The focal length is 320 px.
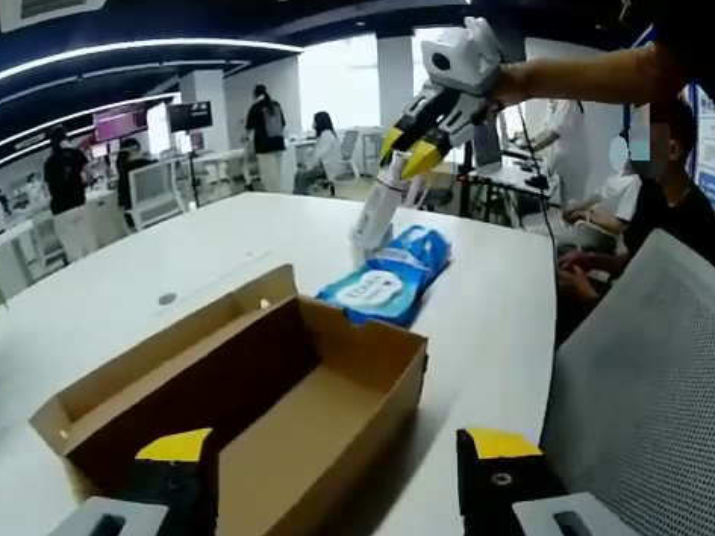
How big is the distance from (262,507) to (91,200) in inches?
118.82

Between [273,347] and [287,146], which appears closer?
[273,347]

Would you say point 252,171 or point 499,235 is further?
point 252,171

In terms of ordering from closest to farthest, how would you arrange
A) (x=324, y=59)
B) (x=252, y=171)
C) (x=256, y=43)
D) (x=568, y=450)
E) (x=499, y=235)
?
(x=568, y=450) < (x=499, y=235) < (x=252, y=171) < (x=256, y=43) < (x=324, y=59)

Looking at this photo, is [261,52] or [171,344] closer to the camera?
[171,344]

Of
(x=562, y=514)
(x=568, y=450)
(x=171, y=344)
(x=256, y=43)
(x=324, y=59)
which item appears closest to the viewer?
(x=562, y=514)

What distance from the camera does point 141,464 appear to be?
0.065 meters

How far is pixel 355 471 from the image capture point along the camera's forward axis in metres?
0.195

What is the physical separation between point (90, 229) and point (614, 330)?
3093 mm

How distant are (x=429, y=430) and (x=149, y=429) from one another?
25.7 cm

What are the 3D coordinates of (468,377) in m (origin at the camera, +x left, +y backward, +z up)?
(-0.130, -0.339, -0.124)

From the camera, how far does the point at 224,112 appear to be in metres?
5.857

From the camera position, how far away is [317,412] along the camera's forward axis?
0.978ft

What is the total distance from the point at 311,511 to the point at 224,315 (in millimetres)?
326

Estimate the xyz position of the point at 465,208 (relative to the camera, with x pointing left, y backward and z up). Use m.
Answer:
(-0.403, -1.134, 0.226)

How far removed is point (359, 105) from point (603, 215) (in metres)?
4.642

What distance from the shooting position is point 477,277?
552 millimetres

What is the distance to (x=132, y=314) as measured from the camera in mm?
463

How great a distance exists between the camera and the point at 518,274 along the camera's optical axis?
56.5 centimetres

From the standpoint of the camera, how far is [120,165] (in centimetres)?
212.7

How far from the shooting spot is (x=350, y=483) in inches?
7.71

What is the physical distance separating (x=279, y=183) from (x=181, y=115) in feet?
5.042

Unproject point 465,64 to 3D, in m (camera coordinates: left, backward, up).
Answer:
(-0.109, -0.258, 0.203)
